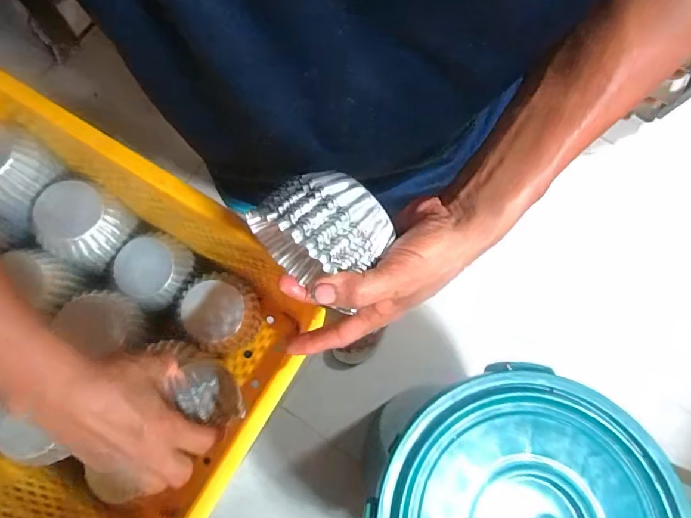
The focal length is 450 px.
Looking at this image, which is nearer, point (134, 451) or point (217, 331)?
point (134, 451)

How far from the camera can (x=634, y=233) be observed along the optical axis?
1.706 metres

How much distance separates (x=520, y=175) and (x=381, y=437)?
3.017ft

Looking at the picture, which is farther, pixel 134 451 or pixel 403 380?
pixel 403 380

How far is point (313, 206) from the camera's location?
0.290m

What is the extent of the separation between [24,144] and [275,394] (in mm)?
427

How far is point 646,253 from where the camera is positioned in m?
1.626

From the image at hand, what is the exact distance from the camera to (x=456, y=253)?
298mm

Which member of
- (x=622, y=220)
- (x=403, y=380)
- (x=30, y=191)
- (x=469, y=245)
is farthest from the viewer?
(x=622, y=220)

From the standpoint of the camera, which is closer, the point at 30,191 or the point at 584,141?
the point at 584,141

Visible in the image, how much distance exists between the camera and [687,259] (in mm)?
1541

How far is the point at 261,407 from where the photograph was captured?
1.255 ft

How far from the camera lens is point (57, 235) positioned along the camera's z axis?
0.512 m

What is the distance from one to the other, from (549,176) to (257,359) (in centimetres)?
49.7

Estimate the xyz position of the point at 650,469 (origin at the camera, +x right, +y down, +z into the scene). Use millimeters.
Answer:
(430, 297, 673)

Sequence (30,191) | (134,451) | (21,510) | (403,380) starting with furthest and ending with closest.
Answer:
(403,380)
(30,191)
(21,510)
(134,451)

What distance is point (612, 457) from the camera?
2.218 feet

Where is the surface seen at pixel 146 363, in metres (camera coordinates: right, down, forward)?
(-0.166, 0.087, 0.372)

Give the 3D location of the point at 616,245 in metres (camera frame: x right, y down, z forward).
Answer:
(0.986, -0.052, 1.702)

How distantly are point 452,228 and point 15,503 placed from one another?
48.3 cm

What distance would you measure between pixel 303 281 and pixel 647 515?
630 millimetres

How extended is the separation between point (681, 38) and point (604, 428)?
56.9 cm

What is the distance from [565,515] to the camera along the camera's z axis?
2.229 feet
